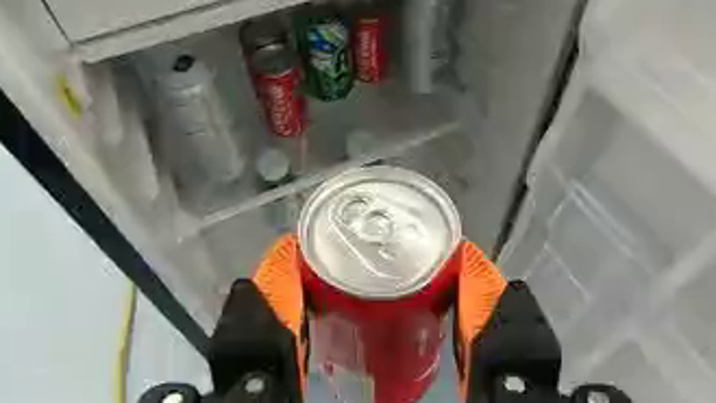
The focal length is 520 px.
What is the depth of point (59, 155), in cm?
34.0
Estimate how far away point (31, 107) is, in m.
0.306
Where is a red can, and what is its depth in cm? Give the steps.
Pixel: (377, 229)
Edges: (305, 290), (453, 290)
Span in pixels = 453 - 305 = 148 px
True span ≈ 4.7 cm
Depth = focal length · true span / span in pixels = 520 · 4.7 / 148 = 16.5 cm
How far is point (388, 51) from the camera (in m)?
0.683
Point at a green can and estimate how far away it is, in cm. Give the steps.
Pixel: (325, 40)
Edges: (321, 11), (330, 98)
Span in pixels = √((330 - 321)² + (98 - 11)²) = 87 px
True span ≈ 10.8 cm
Depth = focal length · true span / span in pixels = 520 · 10.8 / 87 = 64.6 cm
